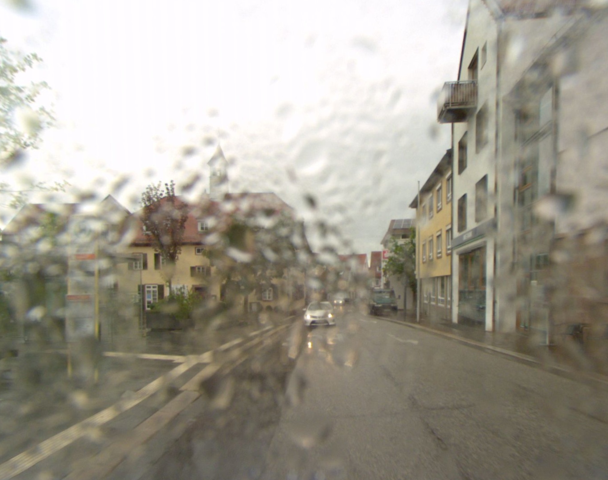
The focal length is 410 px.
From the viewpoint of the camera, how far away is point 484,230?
57.3ft

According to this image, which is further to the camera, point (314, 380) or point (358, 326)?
point (358, 326)

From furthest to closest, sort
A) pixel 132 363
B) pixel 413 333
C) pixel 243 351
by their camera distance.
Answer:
pixel 413 333
pixel 243 351
pixel 132 363

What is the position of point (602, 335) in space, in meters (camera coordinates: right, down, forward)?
(7.56, 2.43, 9.98)

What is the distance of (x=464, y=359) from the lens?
9964 millimetres

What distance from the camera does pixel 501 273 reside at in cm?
1547

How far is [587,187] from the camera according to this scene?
1125 cm

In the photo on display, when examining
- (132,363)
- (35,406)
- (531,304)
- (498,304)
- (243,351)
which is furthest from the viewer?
(498,304)

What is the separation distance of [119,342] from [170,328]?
3.53 meters

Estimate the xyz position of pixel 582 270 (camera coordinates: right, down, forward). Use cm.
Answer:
(757, 88, 1102)

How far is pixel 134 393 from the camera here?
6806mm

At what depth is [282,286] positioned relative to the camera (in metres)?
37.5

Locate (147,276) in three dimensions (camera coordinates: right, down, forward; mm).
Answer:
(-14936, 3708, 39216)

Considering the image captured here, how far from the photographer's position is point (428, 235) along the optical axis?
3417 centimetres

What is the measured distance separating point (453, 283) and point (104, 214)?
52.8 meters

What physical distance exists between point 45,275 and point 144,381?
6.97m

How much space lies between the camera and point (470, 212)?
20645 mm

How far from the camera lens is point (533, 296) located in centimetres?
1516

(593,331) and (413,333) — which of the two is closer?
(593,331)

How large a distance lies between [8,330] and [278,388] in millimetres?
4529

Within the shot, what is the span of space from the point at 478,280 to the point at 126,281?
32824mm

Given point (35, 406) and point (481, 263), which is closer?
point (35, 406)

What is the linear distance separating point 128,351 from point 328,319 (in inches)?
512
